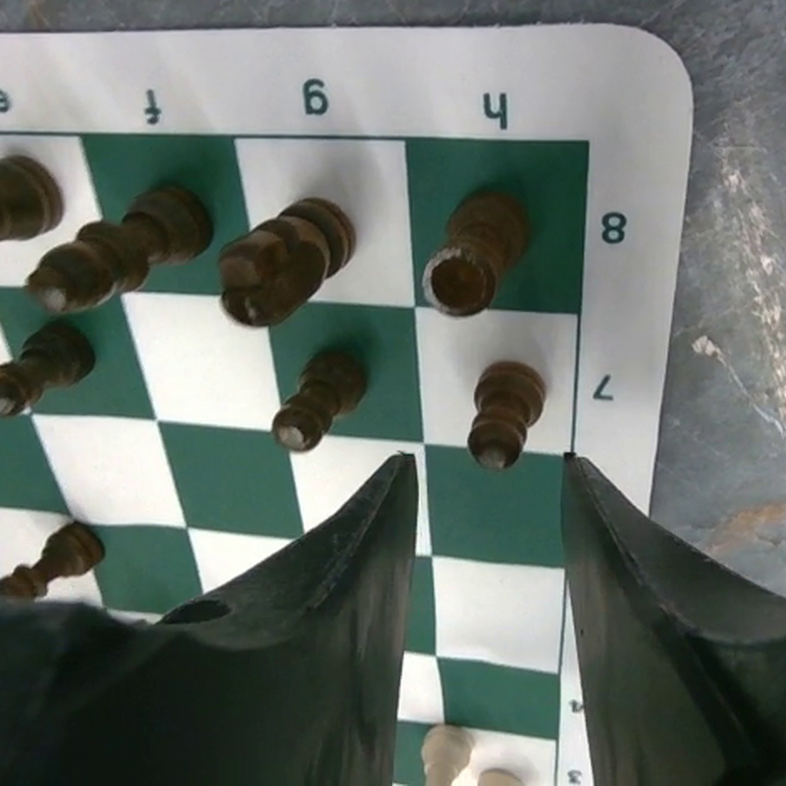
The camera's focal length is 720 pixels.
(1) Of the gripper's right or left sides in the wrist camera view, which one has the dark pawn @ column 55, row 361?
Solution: left
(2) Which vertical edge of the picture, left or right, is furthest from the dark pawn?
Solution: right
